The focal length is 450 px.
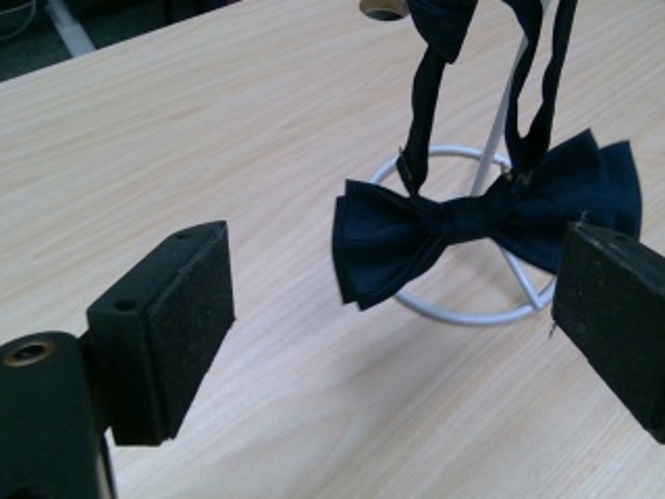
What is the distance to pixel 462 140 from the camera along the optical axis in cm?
33.1

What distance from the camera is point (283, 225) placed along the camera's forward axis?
11.48 inches

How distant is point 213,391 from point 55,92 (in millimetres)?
280

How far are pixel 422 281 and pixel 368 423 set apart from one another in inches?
3.40

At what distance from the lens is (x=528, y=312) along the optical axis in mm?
250

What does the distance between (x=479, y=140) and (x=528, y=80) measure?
90mm

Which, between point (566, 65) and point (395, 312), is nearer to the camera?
point (395, 312)

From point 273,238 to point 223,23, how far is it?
243 millimetres

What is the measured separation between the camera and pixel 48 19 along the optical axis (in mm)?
1562

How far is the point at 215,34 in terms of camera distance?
407 millimetres

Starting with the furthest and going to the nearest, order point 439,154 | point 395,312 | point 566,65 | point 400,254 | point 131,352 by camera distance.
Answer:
point 566,65
point 439,154
point 395,312
point 400,254
point 131,352

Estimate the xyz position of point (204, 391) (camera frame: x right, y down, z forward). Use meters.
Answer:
(-0.065, 0.073, 0.236)

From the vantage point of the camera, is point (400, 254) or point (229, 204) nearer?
point (400, 254)

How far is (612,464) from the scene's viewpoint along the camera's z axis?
0.690 feet

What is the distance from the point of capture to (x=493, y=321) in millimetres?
248

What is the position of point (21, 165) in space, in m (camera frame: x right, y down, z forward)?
(-0.212, -0.058, 0.324)

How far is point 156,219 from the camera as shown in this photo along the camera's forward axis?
296 millimetres
